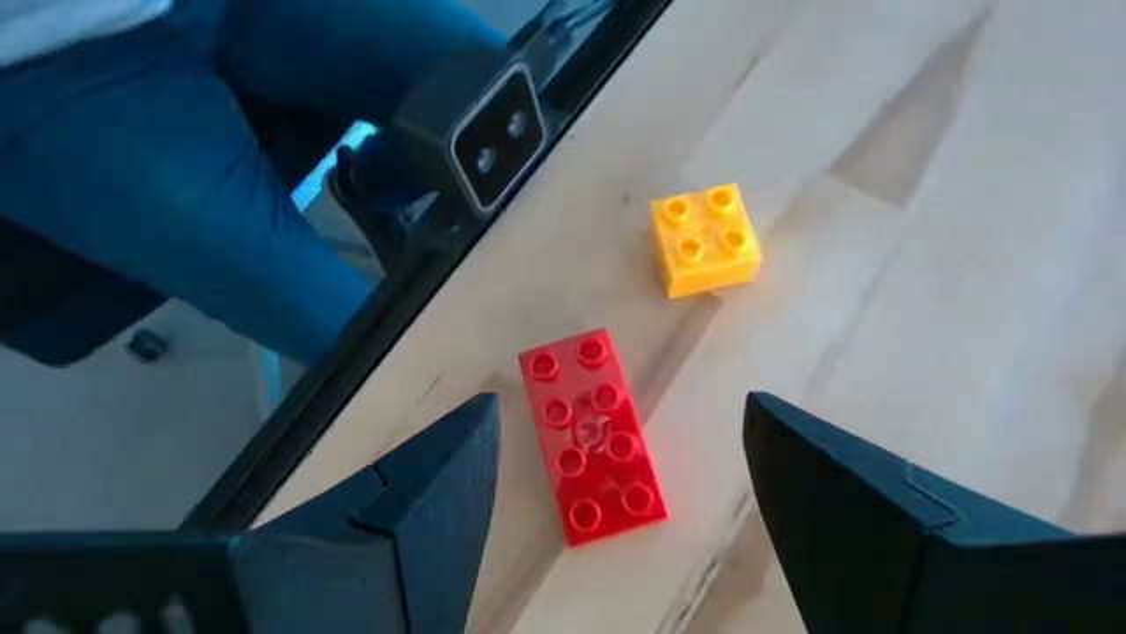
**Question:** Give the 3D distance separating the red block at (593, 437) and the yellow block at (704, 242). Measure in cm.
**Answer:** About 7.7 cm

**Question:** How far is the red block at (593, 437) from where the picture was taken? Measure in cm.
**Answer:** About 17.8 cm

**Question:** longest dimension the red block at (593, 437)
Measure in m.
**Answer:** About 0.062 m

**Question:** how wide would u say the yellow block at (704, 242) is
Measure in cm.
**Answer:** About 3.3 cm

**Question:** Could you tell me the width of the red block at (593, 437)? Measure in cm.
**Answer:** About 3.1 cm

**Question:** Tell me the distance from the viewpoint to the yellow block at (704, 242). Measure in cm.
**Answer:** About 19.9 cm

